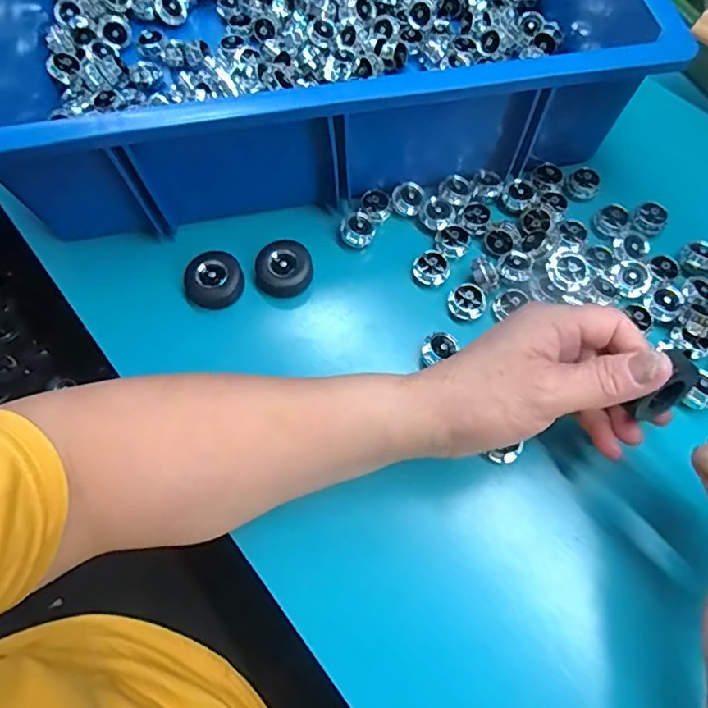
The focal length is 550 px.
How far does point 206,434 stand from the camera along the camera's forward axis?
27.5 cm

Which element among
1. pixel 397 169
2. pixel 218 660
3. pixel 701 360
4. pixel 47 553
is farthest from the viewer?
pixel 218 660

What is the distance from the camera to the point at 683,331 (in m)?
0.35

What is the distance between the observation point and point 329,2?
0.44m

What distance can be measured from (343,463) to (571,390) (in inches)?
4.50

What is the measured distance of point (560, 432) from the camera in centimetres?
33.2

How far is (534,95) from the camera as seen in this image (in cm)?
32.1

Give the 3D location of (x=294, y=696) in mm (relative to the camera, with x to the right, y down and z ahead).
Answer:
(-53, 309, 525)

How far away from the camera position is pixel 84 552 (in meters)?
0.31

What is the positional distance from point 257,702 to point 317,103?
0.42m

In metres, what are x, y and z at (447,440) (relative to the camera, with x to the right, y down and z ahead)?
(0.045, 0.041, 0.264)

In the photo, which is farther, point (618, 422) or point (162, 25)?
point (162, 25)

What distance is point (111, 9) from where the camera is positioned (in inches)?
18.05

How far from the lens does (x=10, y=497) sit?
9.67 inches

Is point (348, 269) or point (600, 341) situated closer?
point (600, 341)

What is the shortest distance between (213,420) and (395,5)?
0.40 m

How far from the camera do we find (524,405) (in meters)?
0.25

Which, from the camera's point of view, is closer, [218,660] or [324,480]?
[324,480]

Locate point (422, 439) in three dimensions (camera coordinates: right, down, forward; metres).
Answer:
(0.034, 0.040, 0.266)

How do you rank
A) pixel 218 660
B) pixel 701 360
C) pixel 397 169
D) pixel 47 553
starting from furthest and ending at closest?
pixel 218 660
pixel 397 169
pixel 701 360
pixel 47 553

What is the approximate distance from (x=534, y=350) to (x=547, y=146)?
214 mm

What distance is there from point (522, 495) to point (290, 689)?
0.34 m

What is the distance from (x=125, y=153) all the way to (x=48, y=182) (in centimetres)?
7.4
